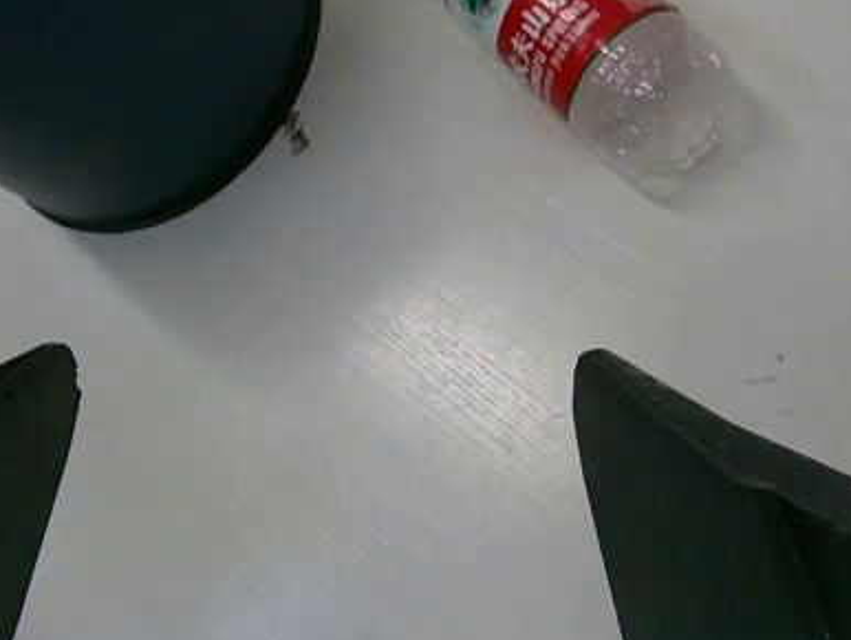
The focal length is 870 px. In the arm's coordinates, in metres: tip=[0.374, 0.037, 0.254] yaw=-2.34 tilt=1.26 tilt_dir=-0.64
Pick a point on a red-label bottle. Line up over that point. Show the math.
Red-label bottle: pixel (567, 20)
Going straight down, the gripper lands at: (559, 495)
Offset right in the image ≈ 0.028 m
Offset up in the image ≈ 0.179 m
Image right, in the arm's axes = (cos(yaw), sin(yaw)) = (cos(-2.34), sin(-2.34)) = (-0.696, -0.718)
Image up, in the arm's axes = (-sin(yaw), cos(yaw)) = (0.718, -0.696)
Move = offset right · image right + offset up · image up = 0.028 · (-0.696, -0.718) + 0.179 · (0.718, -0.696) = (0.109, -0.145) m
Goal = tip + move = (0.374, 0.037) + (0.109, -0.145) = (0.483, -0.108) m
Distance to move = √(0.109² + (-0.145)²) = 0.181 m
Lined up to begin with (within 0.02 m)? 0.181 ≥ 0.02, so no
